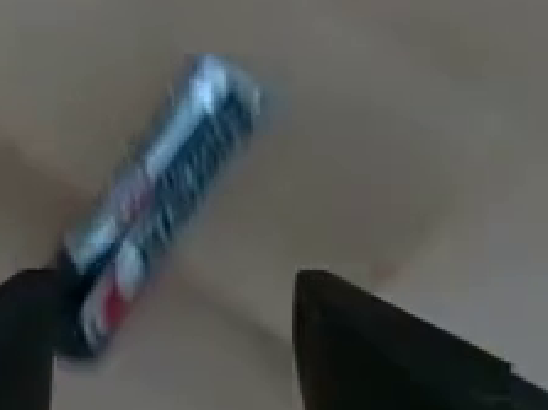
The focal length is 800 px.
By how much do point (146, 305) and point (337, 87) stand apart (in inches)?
1.74

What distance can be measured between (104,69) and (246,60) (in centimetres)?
2.0

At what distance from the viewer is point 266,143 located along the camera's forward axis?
0.115m

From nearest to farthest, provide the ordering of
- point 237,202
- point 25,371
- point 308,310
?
point 25,371 → point 308,310 → point 237,202

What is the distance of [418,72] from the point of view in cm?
11.3

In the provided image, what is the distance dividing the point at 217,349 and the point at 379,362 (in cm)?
5.1

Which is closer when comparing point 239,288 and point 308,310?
point 308,310

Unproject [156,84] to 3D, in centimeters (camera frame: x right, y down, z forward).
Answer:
(-1.7, -1.7, 11.1)

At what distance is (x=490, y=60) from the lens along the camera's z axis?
0.113 m

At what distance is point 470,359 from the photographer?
8.2 centimetres

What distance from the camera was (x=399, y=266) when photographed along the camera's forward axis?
0.404 ft

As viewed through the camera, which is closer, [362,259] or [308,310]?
[308,310]

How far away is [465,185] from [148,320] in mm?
51

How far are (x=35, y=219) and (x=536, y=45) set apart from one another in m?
0.074

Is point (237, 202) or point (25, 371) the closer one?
point (25, 371)

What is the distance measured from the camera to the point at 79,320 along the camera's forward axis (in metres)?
0.116

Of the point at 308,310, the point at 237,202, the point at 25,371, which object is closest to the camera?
the point at 25,371

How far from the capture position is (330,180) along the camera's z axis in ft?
0.387

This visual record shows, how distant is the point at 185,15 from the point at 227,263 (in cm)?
3.8

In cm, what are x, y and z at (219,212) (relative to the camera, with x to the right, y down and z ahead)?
(-0.8, 0.1, 11.9)

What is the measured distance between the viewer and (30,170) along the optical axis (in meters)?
0.115

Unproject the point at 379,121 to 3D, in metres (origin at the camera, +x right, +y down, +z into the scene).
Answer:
(0.014, -0.012, 0.115)

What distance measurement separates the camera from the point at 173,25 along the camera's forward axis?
4.27 inches
